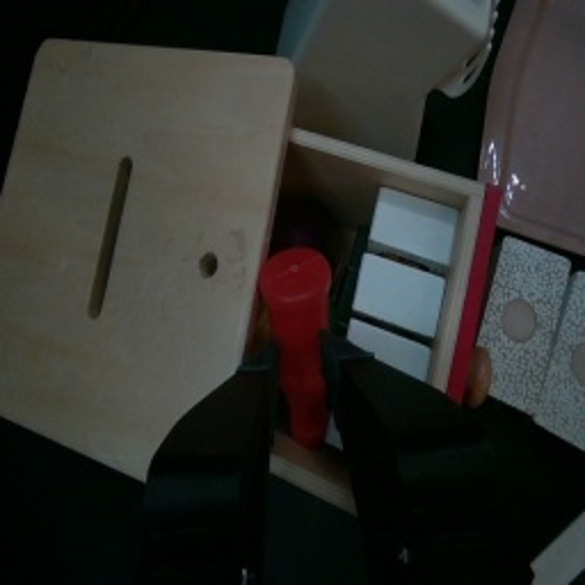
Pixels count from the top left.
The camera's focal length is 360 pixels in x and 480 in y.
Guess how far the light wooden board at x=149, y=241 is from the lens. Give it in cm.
16
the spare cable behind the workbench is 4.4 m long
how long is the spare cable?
4.4 m
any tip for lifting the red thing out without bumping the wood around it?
grip it firmly and lift straight up
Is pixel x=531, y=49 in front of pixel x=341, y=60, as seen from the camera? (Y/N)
N
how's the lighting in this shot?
it's pretty dim, with the edges and background falling into dark shadow.
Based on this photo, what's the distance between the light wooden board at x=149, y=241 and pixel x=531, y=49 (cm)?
25
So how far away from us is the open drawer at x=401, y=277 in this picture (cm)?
17
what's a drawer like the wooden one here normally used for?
storing small things
